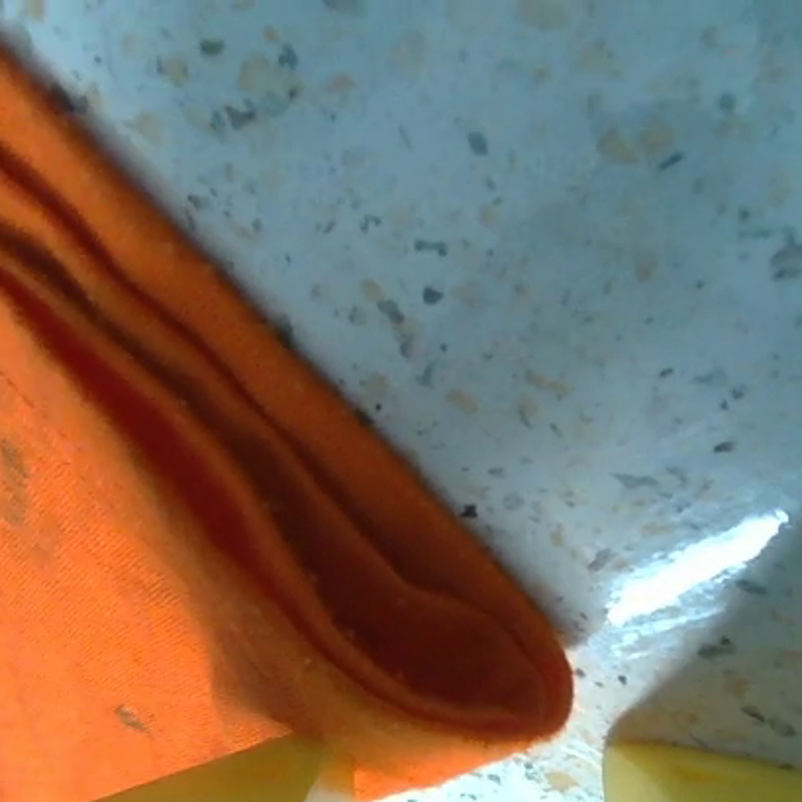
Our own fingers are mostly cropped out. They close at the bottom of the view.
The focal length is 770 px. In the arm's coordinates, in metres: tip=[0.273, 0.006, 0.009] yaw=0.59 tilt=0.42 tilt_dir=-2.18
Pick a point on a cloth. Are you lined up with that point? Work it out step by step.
Cloth: at (138, 557)
Spot straight below the gripper: (484, 763)
Gap right in the image ≈ -0.045 m
Gap up in the image ≈ 0.021 m
Image right, in the arm's axes = (cos(yaw), sin(yaw)) = (cos(0.59), sin(0.59)) = (0.831, 0.556)
Image up, in the arm's axes = (-sin(yaw), cos(yaw)) = (-0.556, 0.831)
Move = gap right * image right + gap up * image up = -0.045 * (0.831, 0.556) + 0.021 * (-0.556, 0.831) = (-0.049, -0.008) m
Target = tip + move = (0.273, 0.006) + (-0.049, -0.008) = (0.224, -0.002) m
Distance to move = sqrt((-0.049)^2 + (-0.008)^2) = 0.050 m
Lined up (within 0.02 m)? 0.050 >= 0.02, so no
